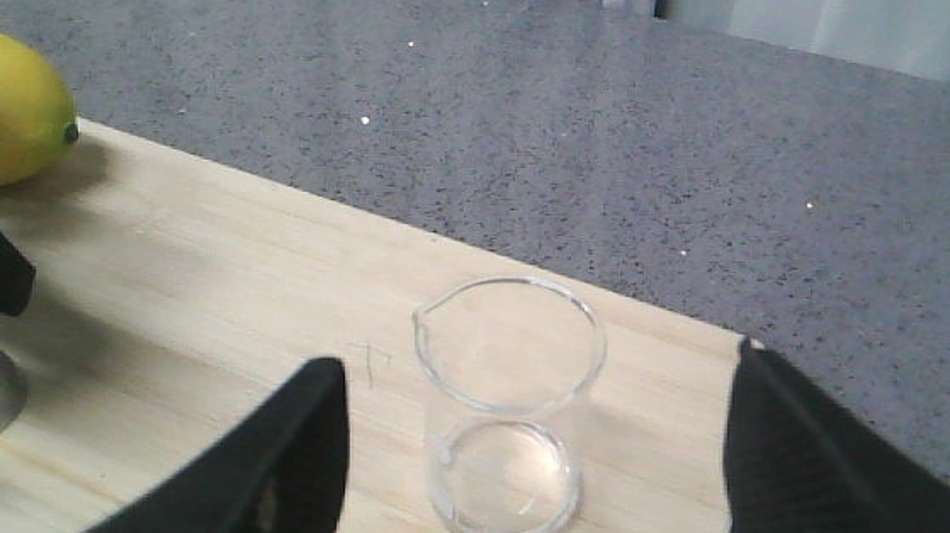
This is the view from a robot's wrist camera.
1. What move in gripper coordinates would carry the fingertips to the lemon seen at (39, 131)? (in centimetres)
Move the gripper 19.7 cm left, 2.5 cm down and 21.9 cm forward.
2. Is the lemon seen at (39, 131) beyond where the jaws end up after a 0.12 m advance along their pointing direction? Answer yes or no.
yes
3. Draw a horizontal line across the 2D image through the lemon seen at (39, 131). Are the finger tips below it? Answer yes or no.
Yes.
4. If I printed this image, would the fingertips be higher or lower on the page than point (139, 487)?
The fingertips are higher in the image.
